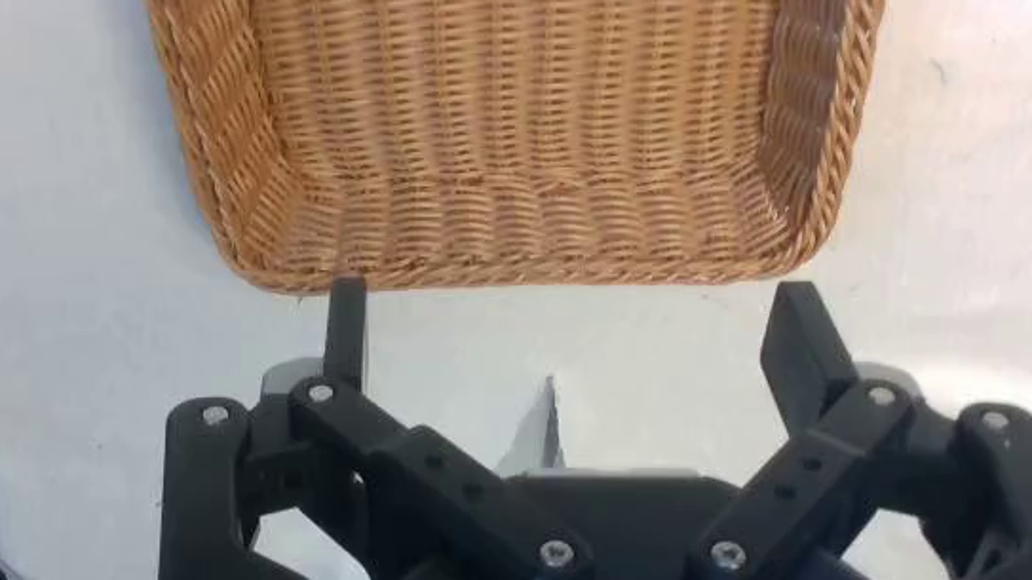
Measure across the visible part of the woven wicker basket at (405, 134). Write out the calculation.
True size ≈ 29.7 cm
Edges: (183, 136), (854, 136)
Apparent size = 854 - 183 = 671 px
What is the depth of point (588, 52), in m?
0.54
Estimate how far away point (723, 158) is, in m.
0.58
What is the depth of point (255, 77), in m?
0.55
